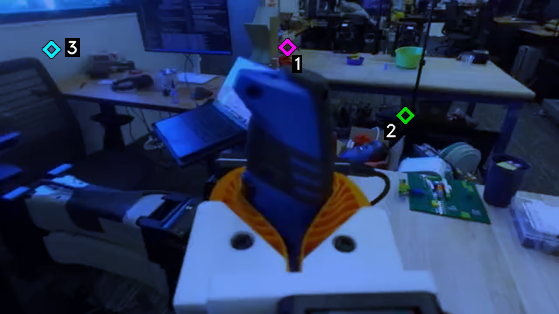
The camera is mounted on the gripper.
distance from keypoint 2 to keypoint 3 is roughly 2.7 metres
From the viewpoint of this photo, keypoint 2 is 2.8 metres away.
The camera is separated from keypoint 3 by 2.0 metres.
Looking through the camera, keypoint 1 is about 2.7 metres away.
